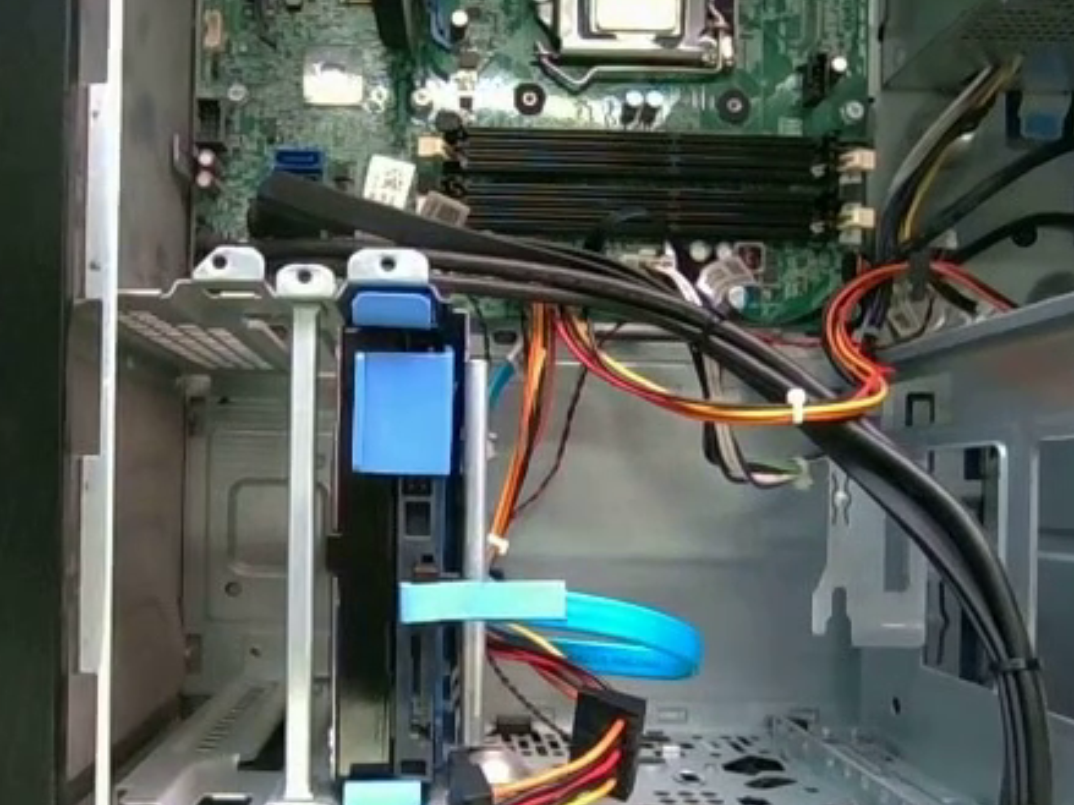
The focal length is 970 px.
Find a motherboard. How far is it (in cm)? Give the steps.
Location: (627, 74)
Edge pixels: (199, 107), (867, 107)
Span in pixels = 867 - 199 = 668 px
Real span ~ 24.1 cm
Distance from the camera = focal length * real span / span in pixels = 970 * 24.1 / 668 = 35.0 cm
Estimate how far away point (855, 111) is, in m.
0.352
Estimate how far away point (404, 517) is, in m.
0.213
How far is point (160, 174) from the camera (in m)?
0.311
